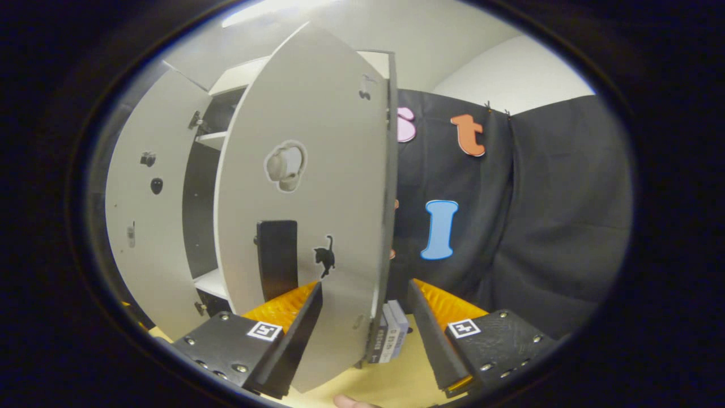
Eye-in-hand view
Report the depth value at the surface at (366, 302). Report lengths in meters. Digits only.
0.30
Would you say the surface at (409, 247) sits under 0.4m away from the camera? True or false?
False
